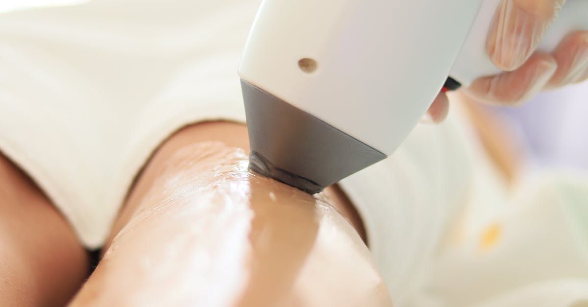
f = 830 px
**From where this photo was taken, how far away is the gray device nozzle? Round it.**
32 cm

